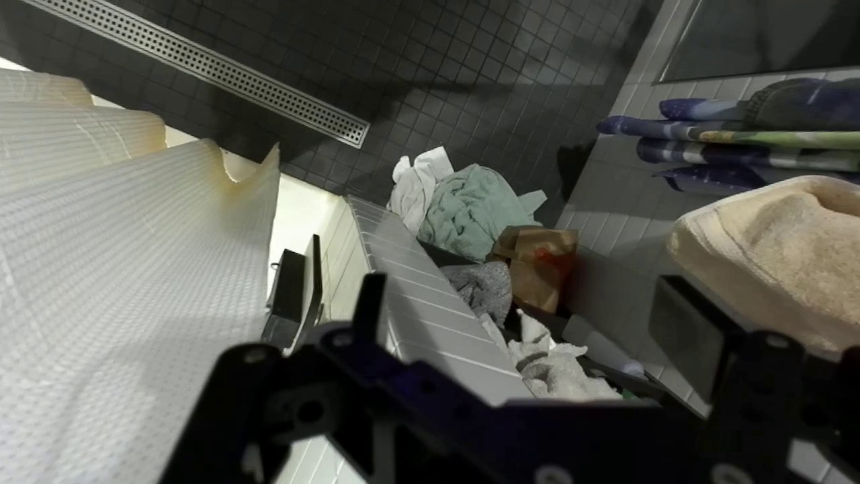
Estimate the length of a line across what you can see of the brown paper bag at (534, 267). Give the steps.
Real span ≈ 20.6 cm
Edge pixels: (488, 258), (570, 275)
Span in the image = √((570 - 488)² + (275 - 258)²) = 84 px
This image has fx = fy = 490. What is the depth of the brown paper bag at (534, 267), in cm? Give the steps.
Distance = focal length · real span / span in the image = 490 · 20.6 / 84 = 120.2 cm
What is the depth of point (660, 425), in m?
0.091
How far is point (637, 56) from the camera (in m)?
1.361
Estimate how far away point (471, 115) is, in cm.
130.9
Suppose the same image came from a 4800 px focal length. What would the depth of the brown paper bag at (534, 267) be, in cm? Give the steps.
Distance = focal length · real span / span in the image = 4800 · 20.6 / 84 = 1177.1 cm
